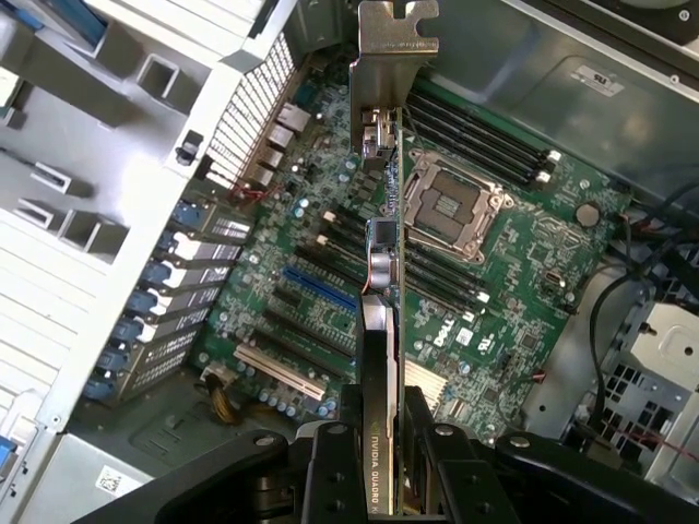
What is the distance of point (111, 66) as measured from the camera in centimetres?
38.1

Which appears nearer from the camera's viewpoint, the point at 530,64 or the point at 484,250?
the point at 530,64

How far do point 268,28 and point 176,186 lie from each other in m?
0.10

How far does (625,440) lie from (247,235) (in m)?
0.35

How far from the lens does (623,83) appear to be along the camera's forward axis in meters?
0.26

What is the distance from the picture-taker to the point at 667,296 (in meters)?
0.37

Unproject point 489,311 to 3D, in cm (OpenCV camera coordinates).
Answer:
(12.3, 4.0, 38.1)

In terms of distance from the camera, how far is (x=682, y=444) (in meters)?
0.29

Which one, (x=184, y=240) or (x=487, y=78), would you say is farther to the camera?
(x=487, y=78)

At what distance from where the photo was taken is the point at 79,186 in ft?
1.28

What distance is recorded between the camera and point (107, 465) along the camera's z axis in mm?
240

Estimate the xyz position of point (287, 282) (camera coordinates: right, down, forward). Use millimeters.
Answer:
(-55, 14, 382)

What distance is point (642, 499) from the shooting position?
0.279ft

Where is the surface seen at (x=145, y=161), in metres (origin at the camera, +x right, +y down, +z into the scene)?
(-0.191, -0.099, 0.401)

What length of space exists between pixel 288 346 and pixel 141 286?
0.494 ft

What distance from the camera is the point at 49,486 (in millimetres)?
240

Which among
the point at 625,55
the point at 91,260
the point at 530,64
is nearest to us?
the point at 625,55

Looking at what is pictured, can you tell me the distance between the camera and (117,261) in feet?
0.77

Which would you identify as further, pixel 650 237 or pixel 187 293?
pixel 650 237

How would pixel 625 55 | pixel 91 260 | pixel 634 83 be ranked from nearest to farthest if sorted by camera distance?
pixel 625 55, pixel 634 83, pixel 91 260

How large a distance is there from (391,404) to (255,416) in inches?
9.77

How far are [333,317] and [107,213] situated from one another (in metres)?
0.23

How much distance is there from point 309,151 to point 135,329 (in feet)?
0.67
